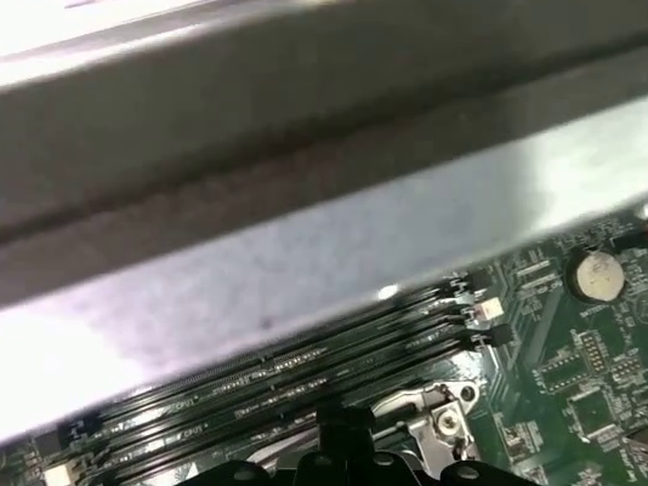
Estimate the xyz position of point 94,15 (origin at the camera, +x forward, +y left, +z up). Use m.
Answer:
(0.204, 0.099, 0.098)

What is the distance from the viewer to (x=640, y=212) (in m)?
0.217

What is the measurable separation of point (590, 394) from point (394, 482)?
0.410ft

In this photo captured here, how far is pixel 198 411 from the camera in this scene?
16.7cm

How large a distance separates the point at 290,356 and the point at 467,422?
72mm

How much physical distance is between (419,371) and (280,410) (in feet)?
0.174

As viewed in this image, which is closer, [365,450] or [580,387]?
[365,450]

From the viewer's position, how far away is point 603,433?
0.188m

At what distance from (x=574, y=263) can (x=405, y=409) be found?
0.293 feet

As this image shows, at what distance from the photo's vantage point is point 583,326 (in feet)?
0.633

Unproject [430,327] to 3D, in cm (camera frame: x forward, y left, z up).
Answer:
(18.2, -4.0, -3.2)

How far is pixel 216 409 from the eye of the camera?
16.8 cm

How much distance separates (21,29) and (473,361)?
0.755 feet

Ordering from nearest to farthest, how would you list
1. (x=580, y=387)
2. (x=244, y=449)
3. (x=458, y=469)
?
(x=458, y=469) < (x=244, y=449) < (x=580, y=387)

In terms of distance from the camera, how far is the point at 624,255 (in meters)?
0.200

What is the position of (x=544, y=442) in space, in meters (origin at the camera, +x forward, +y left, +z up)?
(0.184, -0.085, -0.077)

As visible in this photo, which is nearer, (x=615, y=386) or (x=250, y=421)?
(x=250, y=421)

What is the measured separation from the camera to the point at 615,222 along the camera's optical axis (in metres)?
0.199

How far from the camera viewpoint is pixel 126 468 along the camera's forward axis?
6.35 inches

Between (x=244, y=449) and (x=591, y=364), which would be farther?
(x=591, y=364)

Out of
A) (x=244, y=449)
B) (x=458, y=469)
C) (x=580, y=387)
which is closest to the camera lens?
(x=458, y=469)

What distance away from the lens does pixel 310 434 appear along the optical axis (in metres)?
0.171

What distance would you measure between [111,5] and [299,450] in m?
0.199
